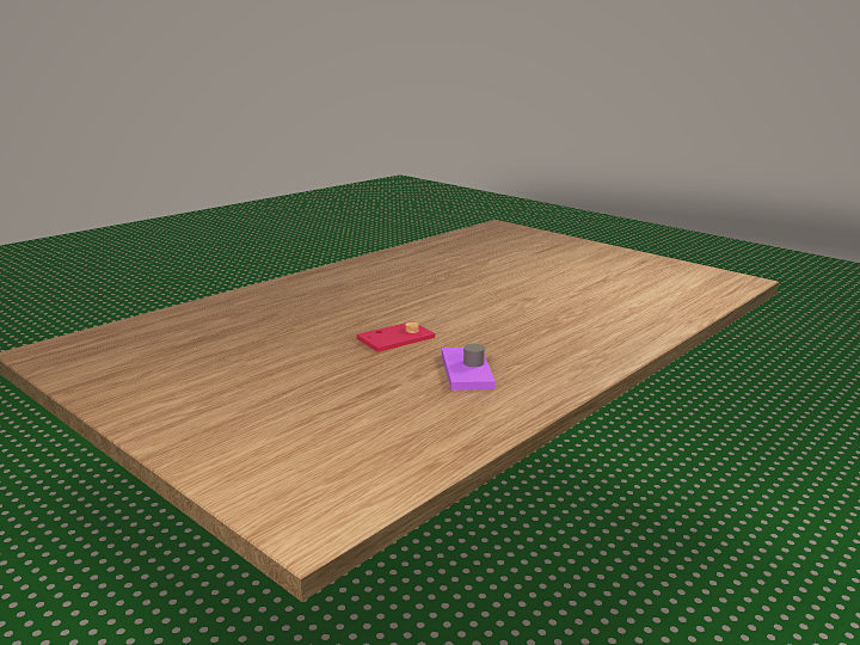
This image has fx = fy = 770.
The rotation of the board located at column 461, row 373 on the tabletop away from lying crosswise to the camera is 84°.
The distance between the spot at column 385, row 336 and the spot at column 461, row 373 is 188 mm.
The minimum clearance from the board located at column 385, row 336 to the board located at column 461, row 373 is 63 mm.
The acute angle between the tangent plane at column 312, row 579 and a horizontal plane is 89°.
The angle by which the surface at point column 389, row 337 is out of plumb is 89°.
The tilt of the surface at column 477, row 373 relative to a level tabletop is 1°.
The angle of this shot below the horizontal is 21°.
